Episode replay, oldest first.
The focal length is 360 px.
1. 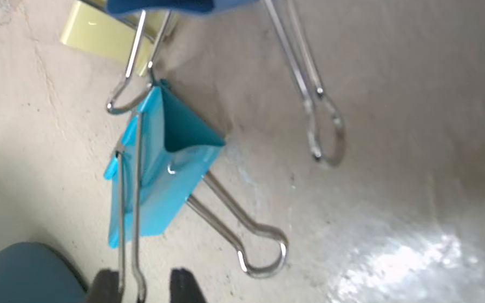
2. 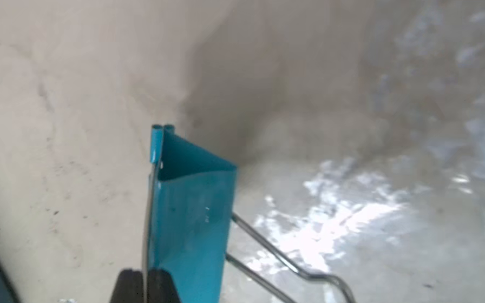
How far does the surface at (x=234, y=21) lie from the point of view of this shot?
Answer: Close to 5.2 inches.
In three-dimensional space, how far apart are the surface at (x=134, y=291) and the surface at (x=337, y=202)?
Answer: Straight line: 3.2 inches.
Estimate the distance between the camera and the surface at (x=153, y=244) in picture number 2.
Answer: The camera is 3.8 inches from the surface at (x=153, y=244) in picture number 2.
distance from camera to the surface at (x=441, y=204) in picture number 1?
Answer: 4.3 inches.
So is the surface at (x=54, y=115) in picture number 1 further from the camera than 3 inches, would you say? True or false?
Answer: True.
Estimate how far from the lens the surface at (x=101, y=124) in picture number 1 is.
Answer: That's 5.9 inches.
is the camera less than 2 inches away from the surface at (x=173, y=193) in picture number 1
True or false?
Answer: False.
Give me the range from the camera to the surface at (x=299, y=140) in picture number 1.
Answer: 4.6 inches from the camera.
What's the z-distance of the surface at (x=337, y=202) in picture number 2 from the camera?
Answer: About 5.7 inches from the camera.
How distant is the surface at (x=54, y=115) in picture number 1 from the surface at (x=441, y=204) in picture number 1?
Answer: Roughly 5.8 inches.
